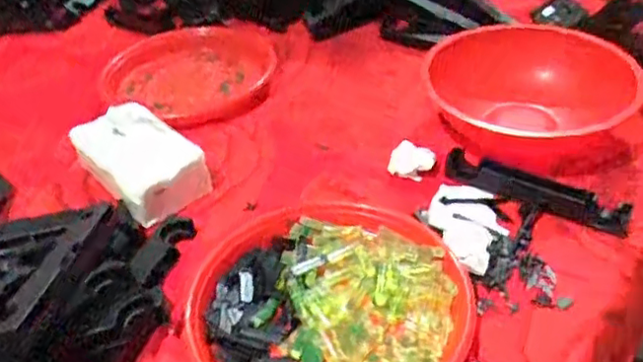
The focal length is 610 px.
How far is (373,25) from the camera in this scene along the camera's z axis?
1039mm

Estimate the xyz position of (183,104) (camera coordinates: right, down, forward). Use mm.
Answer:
(-207, -115, 921)

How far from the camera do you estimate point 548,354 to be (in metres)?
0.533

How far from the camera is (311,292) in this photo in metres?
0.576

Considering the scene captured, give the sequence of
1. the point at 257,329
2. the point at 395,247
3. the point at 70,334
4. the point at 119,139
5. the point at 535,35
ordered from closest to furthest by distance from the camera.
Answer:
1. the point at 70,334
2. the point at 257,329
3. the point at 395,247
4. the point at 119,139
5. the point at 535,35

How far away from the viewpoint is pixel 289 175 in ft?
2.453

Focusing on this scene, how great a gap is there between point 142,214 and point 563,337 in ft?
1.471

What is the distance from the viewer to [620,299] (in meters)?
0.580

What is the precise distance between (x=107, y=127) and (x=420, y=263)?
391 mm

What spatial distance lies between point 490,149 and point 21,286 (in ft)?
1.836

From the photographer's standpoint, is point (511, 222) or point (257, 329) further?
point (511, 222)

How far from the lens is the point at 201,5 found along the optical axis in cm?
118.9

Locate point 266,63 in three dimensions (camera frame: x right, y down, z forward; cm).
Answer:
(-8.2, -17.7, 92.4)

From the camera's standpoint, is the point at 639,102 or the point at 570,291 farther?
the point at 639,102

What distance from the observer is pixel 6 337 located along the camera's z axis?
0.481 m

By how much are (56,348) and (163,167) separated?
251 mm

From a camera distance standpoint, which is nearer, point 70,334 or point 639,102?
point 70,334

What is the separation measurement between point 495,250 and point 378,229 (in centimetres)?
11.9

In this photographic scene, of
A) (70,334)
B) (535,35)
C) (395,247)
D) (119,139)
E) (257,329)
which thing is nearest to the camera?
(70,334)

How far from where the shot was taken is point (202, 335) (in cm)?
54.3

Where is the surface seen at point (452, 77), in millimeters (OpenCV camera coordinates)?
(211, -167, 989)

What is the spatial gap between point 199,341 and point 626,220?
445 mm

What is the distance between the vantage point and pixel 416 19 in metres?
0.951
